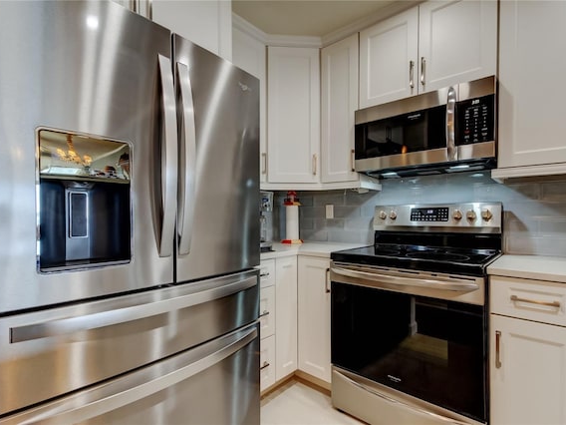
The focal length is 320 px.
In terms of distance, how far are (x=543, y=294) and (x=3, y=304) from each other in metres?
1.79

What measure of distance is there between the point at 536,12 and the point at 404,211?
3.88ft

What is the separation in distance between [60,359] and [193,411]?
0.54m

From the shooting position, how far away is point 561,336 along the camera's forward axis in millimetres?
1244

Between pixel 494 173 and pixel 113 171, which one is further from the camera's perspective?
pixel 494 173

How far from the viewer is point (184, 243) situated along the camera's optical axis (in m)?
1.15

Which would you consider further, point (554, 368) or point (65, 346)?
point (554, 368)

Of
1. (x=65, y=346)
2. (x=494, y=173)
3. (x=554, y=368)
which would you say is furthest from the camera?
(x=494, y=173)

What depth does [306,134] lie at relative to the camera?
92.0 inches

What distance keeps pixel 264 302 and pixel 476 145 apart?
1421 mm

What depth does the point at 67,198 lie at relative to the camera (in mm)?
970

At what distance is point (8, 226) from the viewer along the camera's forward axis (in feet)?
2.62

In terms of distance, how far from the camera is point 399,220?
214cm

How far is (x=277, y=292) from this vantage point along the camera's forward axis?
1.97m

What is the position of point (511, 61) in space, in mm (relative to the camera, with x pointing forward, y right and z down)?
(1564, 1119, -738)

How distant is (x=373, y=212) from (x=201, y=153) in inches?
59.1

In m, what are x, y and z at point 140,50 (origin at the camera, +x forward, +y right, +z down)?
(1.04, -0.45, -0.52)

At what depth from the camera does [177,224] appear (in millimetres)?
1134

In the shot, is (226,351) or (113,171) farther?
(226,351)

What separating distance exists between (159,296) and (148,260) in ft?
0.42

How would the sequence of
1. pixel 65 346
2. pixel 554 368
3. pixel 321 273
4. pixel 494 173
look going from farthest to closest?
pixel 321 273
pixel 494 173
pixel 554 368
pixel 65 346

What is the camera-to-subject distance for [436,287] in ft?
4.90

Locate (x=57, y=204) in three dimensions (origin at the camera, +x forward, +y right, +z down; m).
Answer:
(0.94, -0.65, -0.02)
